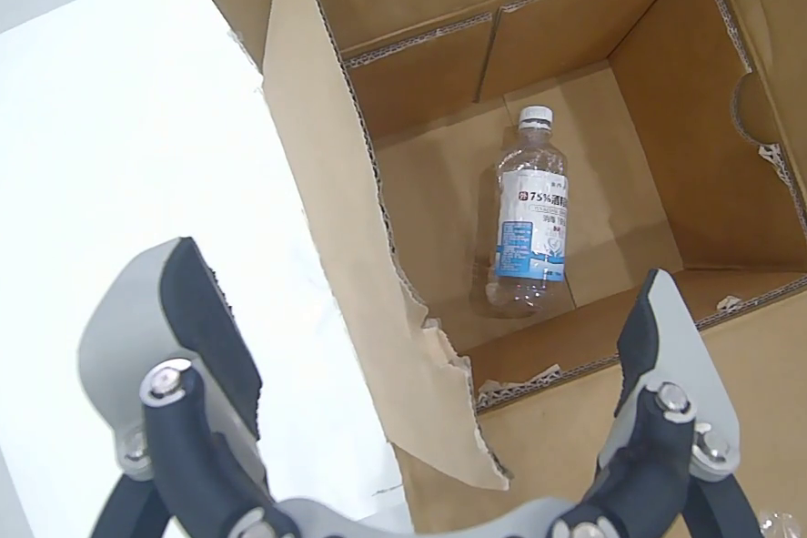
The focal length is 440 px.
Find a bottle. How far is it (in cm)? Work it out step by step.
Pixel: (528, 269)
Opposite edges: (523, 316), (533, 107)
Span in the image = √((533 - 523)² + (316 - 107)²) = 209 px
Actual span ≈ 18.5 cm
Depth = focal length · actual span / span in the image = 440 · 18.5 / 209 = 38.9 cm
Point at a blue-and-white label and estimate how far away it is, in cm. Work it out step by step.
Pixel: (531, 222)
Opposite edges: (528, 278), (537, 170)
Span in the image = √((537 - 528)² + (278 - 170)²) = 108 px
Actual span ≈ 9.0 cm
Depth = focal length · actual span / span in the image = 440 · 9.0 / 108 = 36.7 cm
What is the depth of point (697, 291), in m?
0.326
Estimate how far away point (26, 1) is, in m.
1.028
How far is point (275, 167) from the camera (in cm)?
42.7
